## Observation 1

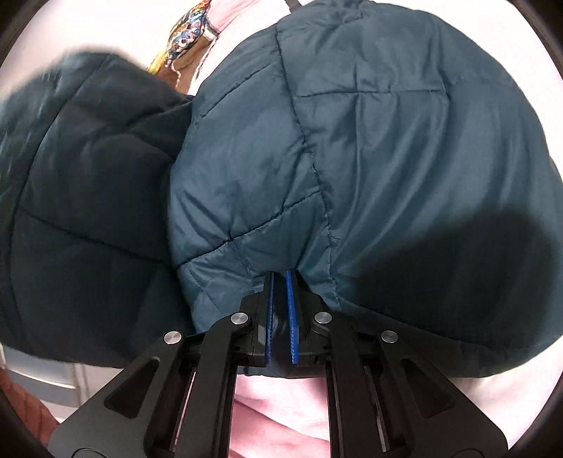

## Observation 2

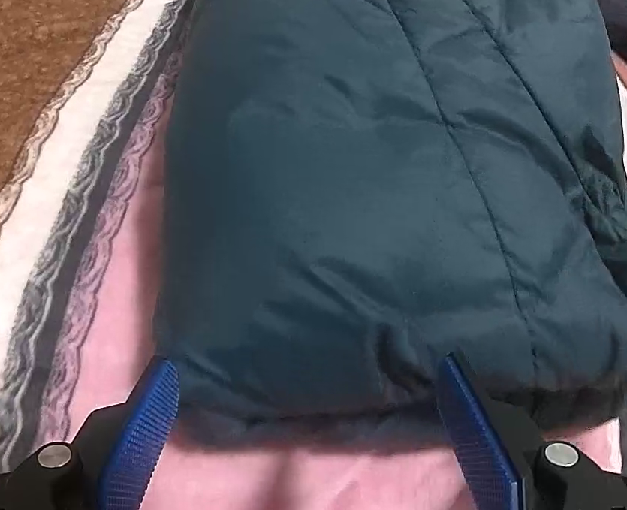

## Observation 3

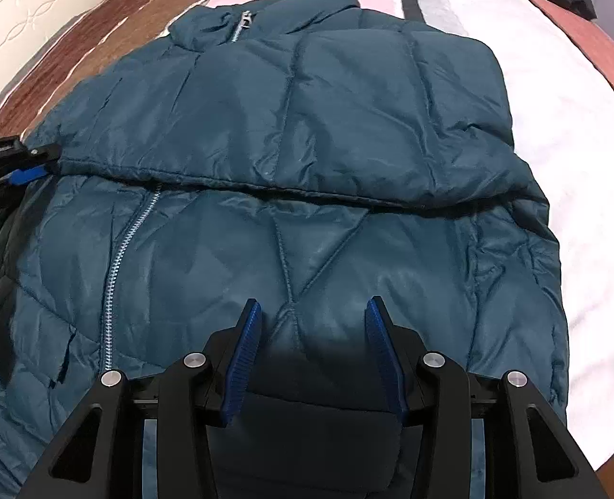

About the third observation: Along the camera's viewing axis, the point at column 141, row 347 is 5.5 in out.
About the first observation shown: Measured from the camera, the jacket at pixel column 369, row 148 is 3.3 in away.
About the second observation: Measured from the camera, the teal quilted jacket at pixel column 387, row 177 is 5.9 in away.
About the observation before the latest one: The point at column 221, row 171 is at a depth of 6.0 in.
